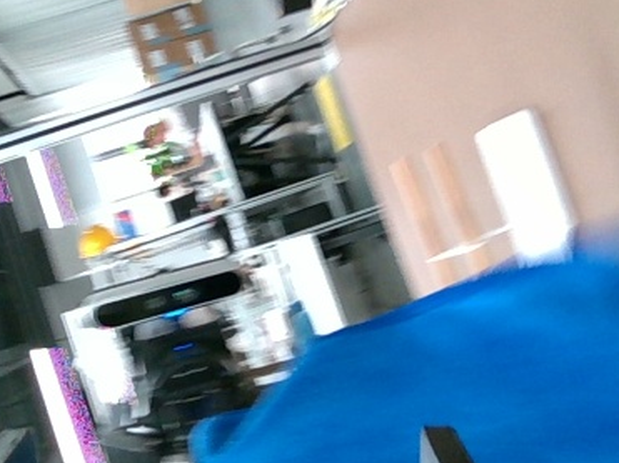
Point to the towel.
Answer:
(534, 403)

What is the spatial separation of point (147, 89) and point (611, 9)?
843mm

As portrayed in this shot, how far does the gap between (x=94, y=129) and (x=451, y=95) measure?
2.158ft

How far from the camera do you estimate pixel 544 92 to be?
60.6 cm

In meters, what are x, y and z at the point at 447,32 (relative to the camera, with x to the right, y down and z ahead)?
(0.157, -0.228, 0.737)

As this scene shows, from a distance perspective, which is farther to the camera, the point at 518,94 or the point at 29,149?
the point at 29,149

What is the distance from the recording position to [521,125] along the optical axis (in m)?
0.636

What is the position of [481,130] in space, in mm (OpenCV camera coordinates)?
(190, -113, 726)

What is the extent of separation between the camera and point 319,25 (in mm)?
1141

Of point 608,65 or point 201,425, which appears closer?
point 201,425

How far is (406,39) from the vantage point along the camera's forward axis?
842 mm

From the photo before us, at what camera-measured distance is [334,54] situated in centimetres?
111.9

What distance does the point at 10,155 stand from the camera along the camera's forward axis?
1091mm

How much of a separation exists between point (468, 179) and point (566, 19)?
0.881 ft

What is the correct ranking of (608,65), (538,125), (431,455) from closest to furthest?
(431,455) < (608,65) < (538,125)

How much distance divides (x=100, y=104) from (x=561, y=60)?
82.0 centimetres

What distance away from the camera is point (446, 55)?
75.6 centimetres

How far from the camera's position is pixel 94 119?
112.1 centimetres
